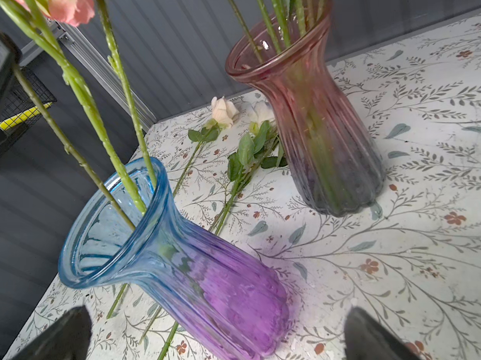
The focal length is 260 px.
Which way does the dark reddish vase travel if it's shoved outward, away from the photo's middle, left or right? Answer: right
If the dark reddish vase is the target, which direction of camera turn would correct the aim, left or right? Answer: right
